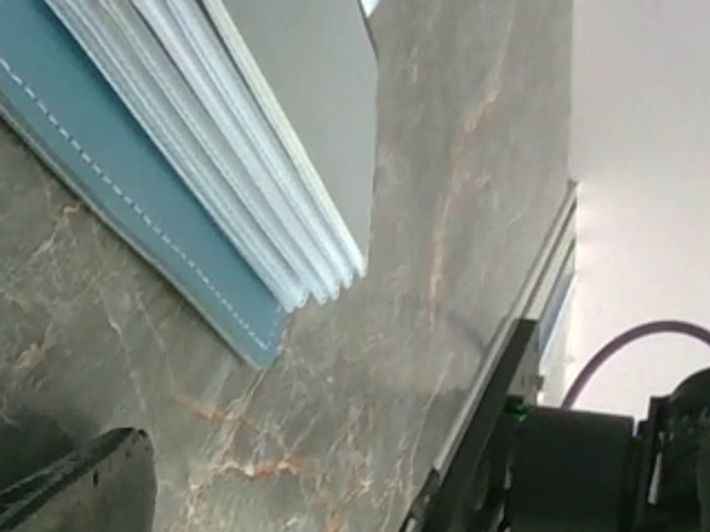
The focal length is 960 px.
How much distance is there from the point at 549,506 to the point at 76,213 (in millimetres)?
313

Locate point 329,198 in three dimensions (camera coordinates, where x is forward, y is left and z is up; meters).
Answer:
(0.174, 0.004, 0.012)

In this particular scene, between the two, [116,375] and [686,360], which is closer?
[116,375]

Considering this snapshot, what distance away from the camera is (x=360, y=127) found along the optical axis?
7.73 inches

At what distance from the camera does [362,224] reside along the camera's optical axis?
0.194 meters

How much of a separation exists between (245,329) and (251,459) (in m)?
0.036

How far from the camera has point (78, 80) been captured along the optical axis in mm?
131

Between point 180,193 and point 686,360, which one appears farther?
point 686,360

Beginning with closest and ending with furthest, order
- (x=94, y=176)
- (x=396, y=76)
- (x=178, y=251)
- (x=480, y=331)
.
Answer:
1. (x=94, y=176)
2. (x=178, y=251)
3. (x=396, y=76)
4. (x=480, y=331)

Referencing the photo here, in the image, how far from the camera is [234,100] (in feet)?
0.468

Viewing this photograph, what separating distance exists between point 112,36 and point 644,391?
2.223ft

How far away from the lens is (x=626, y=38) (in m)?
0.641

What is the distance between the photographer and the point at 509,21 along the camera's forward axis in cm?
42.1

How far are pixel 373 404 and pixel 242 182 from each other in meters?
0.141

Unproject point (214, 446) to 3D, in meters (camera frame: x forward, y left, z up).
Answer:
(0.189, 0.027, -0.036)

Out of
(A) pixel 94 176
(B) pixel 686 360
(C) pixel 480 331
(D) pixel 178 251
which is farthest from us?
(B) pixel 686 360

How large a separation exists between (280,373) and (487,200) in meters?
0.211

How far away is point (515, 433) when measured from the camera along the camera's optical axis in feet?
1.382

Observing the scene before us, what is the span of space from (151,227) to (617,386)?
2.128 feet

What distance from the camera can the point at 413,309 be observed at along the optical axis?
0.315 m

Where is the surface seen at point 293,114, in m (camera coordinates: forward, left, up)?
(0.156, 0.009, 0.024)

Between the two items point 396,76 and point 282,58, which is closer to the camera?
point 282,58

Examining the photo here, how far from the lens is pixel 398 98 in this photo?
0.283m
